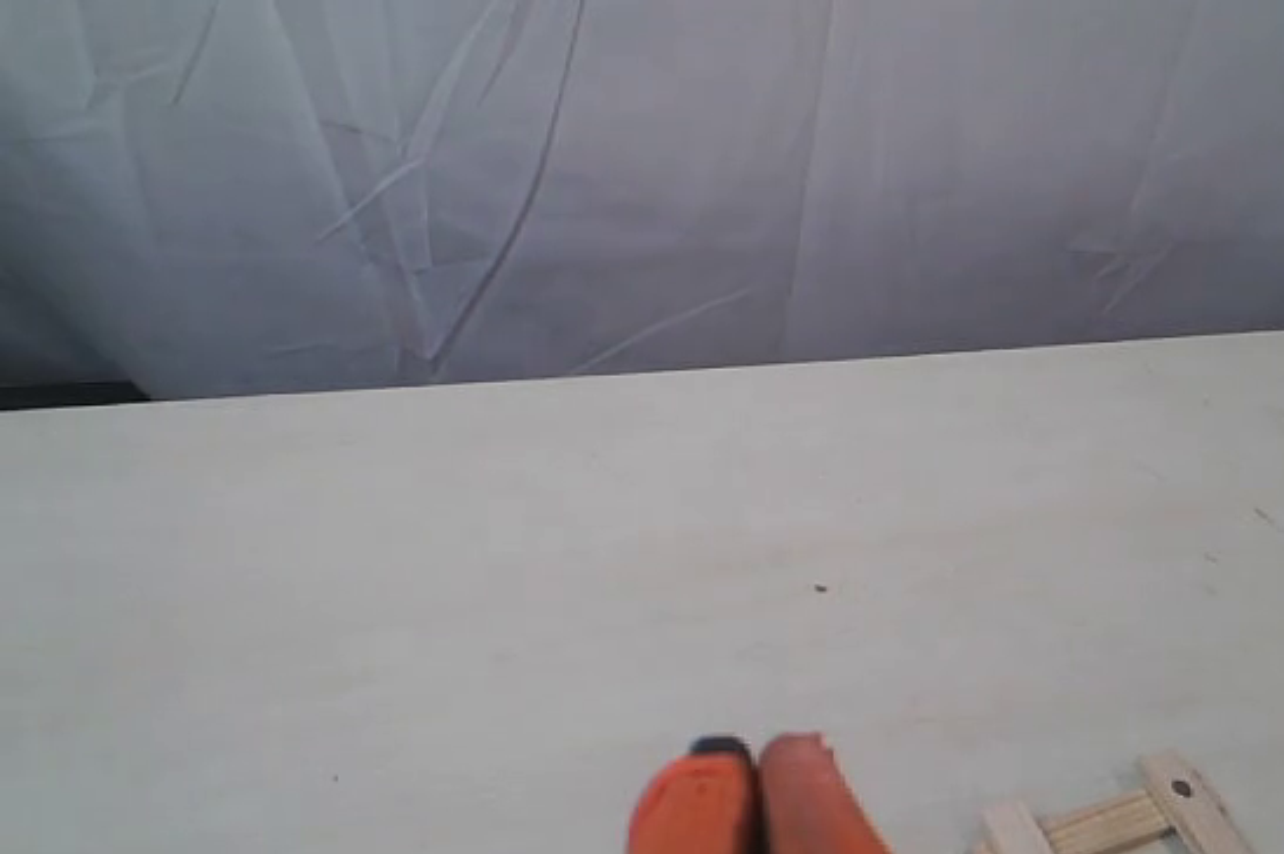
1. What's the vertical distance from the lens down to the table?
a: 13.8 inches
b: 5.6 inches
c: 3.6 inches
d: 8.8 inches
a
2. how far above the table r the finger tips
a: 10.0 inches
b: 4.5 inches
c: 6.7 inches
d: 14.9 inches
a
